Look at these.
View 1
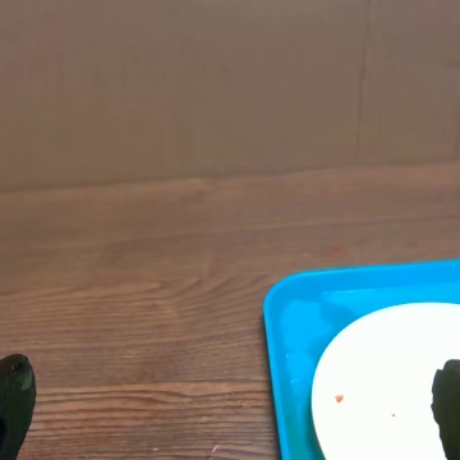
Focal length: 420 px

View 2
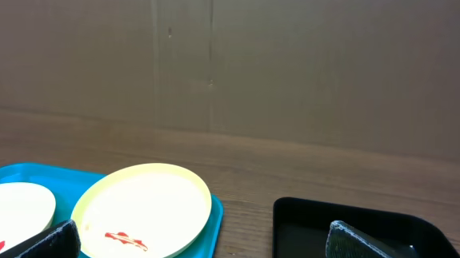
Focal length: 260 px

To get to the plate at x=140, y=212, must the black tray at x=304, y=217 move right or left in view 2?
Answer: left
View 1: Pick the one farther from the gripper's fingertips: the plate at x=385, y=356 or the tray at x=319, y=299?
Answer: the tray
